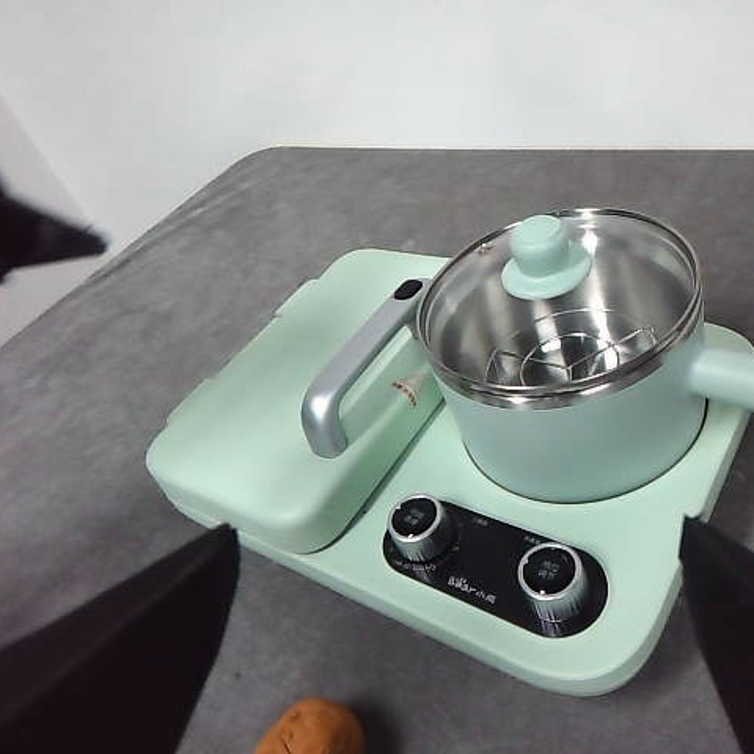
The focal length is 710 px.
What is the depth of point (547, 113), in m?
0.813
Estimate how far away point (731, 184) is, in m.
0.679
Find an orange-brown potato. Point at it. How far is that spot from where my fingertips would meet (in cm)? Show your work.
Where the fingertips would meet: pixel (464, 544), depth ≈ 12.3 cm
Orange-brown potato: pixel (314, 726), depth ≈ 35.8 cm
Ahead = object depth - fingertip depth = 35.8 - 12.3 = 23.5 cm
Right of the fingertips ≈ -7.3 cm
Down from the fingertips ≈ 14.8 cm
Straight-line distance = √(ahead² + right² + down²) = √(23.5² + (-7.3)² + 14.8²) = 28.7 cm
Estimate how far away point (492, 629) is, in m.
0.359
